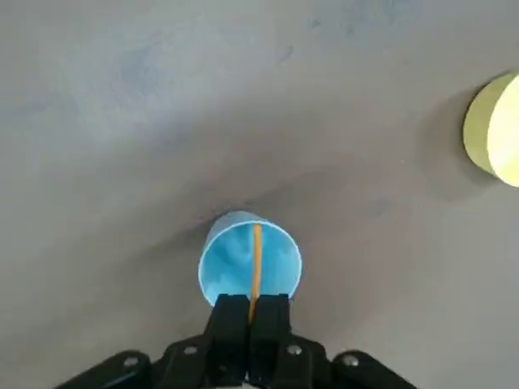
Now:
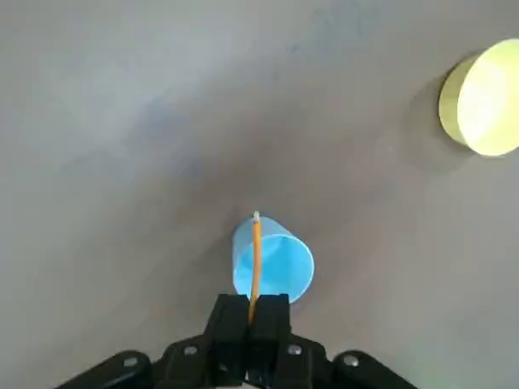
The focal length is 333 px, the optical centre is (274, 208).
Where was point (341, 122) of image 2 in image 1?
[355, 119]
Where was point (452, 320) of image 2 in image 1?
[440, 368]
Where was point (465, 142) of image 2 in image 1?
[490, 170]
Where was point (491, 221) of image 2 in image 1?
[498, 263]
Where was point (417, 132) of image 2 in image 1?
[436, 148]
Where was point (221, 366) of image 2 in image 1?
on the gripper
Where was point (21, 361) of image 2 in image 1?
out of view
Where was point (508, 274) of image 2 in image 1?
[507, 325]
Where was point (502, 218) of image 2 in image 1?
[510, 262]
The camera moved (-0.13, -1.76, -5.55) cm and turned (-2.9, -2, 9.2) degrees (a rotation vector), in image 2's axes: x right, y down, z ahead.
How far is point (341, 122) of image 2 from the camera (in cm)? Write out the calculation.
In image 1: (355, 119)
Lens distortion: small
Corrected for the turn = (355, 119) rotated by (2.9, 2, -9.2) degrees = (352, 87)
Shift in y = 87 - 122 = -35 px
Pixels from centre = 87 - 208 = -121 px
Depth = (focal length * move down - pixels from centre * move ahead) / shift = (333 * (-1.76) - (-121) * (-5.55)) / (-35) = (-586.08 - 671.55) / (-35) = -1257.63 / (-35) = 35.9 cm
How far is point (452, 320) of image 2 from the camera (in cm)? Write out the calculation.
In image 1: (440, 368)
Lens distortion: small
Corrected for the turn = (440, 368) rotated by (2.9, 2, -9.2) degrees = (473, 321)
Shift in x = 473 - 452 = 21 px
Pixels from centre = 473 - 274 = 199 px
Depth = (focal length * move right - pixels from centre * move ahead) / shift = (333 * (-0.13) - 199 * (-5.55)) / 21 = (-43.29 - (-1104.45)) / 21 = 1061.16 / 21 = 50.5 cm
